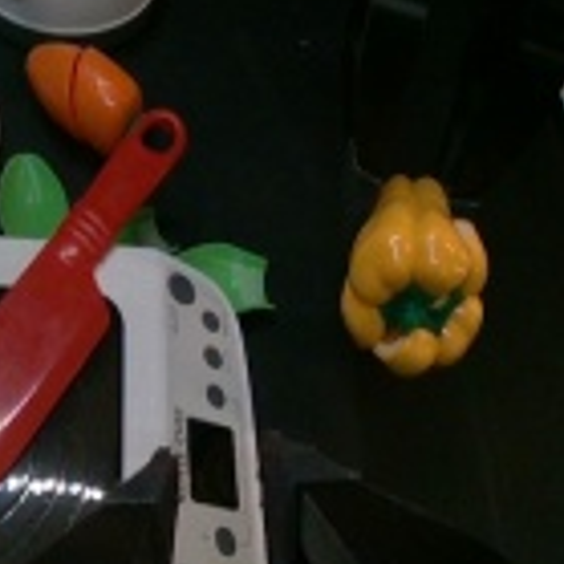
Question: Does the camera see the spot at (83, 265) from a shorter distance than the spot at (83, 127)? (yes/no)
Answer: Yes.

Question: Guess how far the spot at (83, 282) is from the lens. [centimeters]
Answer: 25.3

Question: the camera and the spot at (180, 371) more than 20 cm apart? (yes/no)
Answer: Yes.

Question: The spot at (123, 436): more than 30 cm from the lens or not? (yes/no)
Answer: No.

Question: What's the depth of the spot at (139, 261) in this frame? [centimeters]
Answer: 26.7

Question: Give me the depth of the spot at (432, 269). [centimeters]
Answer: 25.8

